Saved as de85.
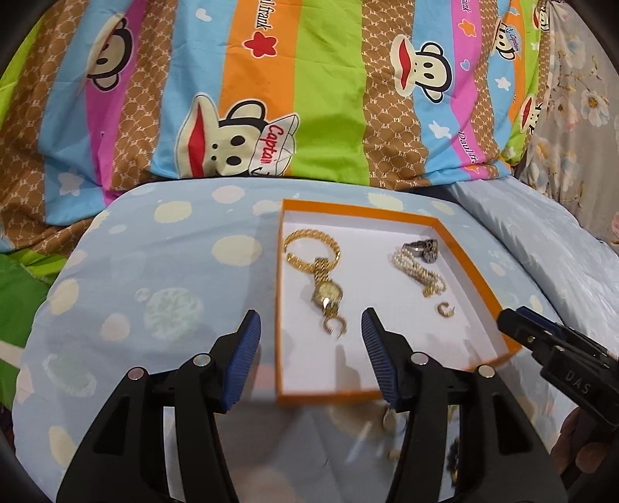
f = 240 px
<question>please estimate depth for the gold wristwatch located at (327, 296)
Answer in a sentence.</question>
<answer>From the lens, the gold wristwatch located at (327, 296) is about 187 millimeters away.</answer>
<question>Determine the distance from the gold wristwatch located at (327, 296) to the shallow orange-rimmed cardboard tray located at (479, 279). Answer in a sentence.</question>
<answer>Taking depth into account, the gold wristwatch located at (327, 296) and the shallow orange-rimmed cardboard tray located at (479, 279) are 168 millimeters apart.</answer>
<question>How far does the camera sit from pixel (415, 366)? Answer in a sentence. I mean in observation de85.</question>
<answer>The z-distance from the camera to pixel (415, 366) is 69 millimeters.</answer>
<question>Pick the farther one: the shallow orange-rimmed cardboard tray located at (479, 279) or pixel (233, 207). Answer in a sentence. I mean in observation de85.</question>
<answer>Depth comparison of the shallow orange-rimmed cardboard tray located at (479, 279) and pixel (233, 207): the farther is pixel (233, 207).</answer>
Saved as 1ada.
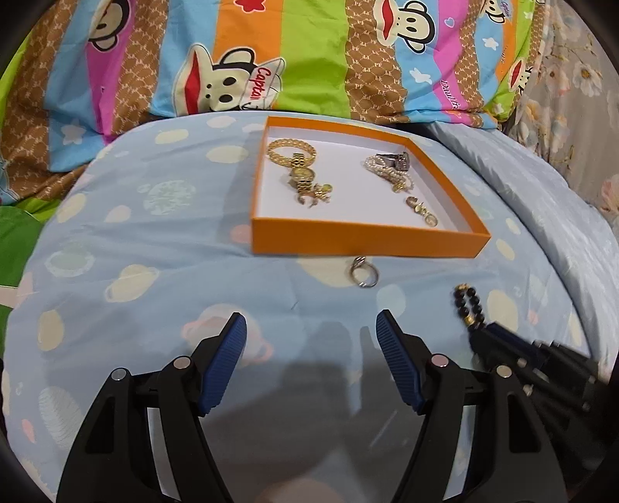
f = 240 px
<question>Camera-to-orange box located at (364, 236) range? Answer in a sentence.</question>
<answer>Seen from the camera, the orange box located at (364, 236) lies at a depth of 158 millimeters.</answer>
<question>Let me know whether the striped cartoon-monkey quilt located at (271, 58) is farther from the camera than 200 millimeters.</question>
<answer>Yes.</answer>
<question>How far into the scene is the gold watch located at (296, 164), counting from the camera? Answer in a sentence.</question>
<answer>The z-distance from the camera to the gold watch located at (296, 164) is 236 millimeters.</answer>
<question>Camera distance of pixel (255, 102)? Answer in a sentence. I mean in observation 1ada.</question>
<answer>The z-distance from the camera to pixel (255, 102) is 371 millimeters.</answer>
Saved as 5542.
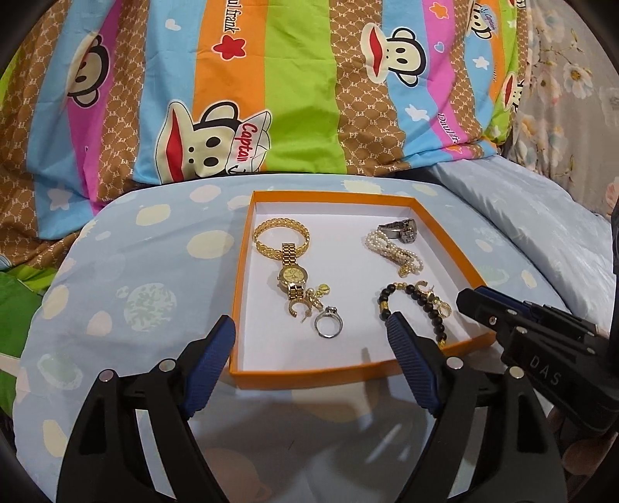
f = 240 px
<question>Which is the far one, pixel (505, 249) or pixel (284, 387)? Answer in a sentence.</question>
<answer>Comparing how far pixel (505, 249) and pixel (284, 387) are from the camera, the farther is pixel (505, 249).</answer>
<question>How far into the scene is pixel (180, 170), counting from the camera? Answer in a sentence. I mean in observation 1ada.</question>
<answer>Pixel (180, 170) appears at a camera distance of 216 millimeters.</answer>
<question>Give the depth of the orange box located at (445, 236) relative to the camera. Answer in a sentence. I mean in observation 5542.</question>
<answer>The distance from the camera to the orange box located at (445, 236) is 231 millimeters.</answer>
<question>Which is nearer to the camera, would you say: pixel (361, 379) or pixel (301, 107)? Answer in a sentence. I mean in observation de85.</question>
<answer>When pixel (361, 379) and pixel (301, 107) are compared by distance to the camera, the closer is pixel (361, 379).</answer>
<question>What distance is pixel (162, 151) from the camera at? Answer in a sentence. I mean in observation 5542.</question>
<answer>The estimated depth of pixel (162, 151) from the camera is 330 millimeters.</answer>
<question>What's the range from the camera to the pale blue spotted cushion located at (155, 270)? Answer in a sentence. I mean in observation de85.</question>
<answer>The pale blue spotted cushion located at (155, 270) is at a depth of 188 millimeters.</answer>
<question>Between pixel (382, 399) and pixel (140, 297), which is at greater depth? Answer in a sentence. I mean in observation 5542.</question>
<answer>Given pixel (382, 399) and pixel (140, 297), the farther one from the lens is pixel (140, 297).</answer>
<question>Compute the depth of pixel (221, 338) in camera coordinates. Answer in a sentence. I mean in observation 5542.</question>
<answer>The camera sees pixel (221, 338) at a depth of 95 millimeters.</answer>
